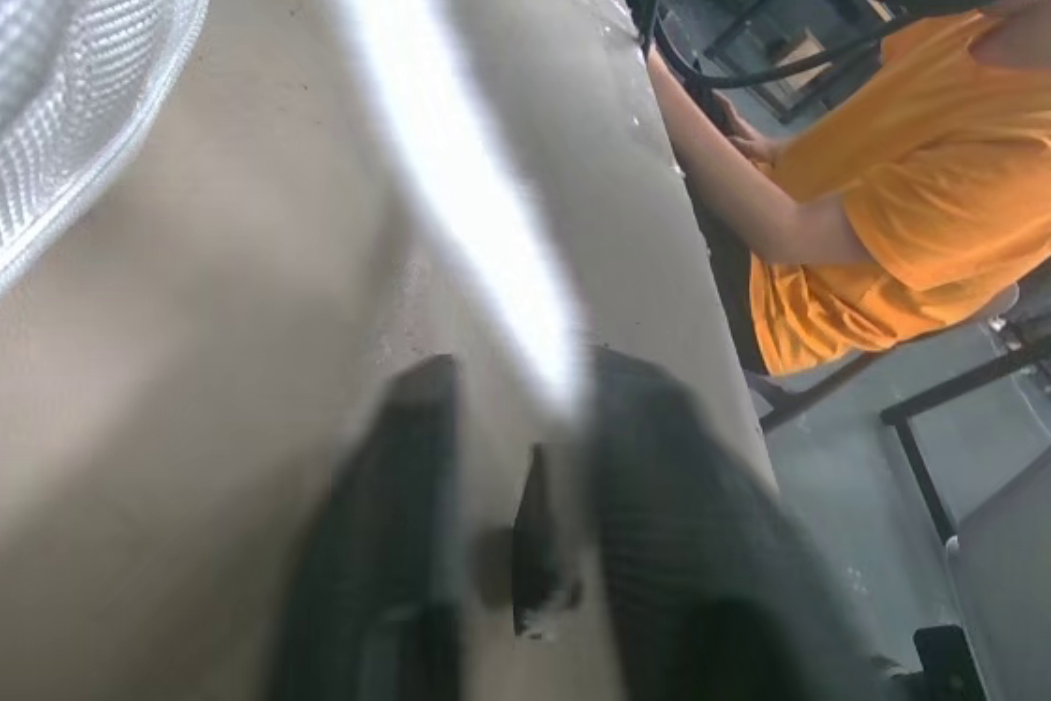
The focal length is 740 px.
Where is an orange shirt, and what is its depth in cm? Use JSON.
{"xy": [935, 154], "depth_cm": 80.0}
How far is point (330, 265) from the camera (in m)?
0.113
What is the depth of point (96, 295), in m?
0.087
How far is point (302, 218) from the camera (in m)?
0.114
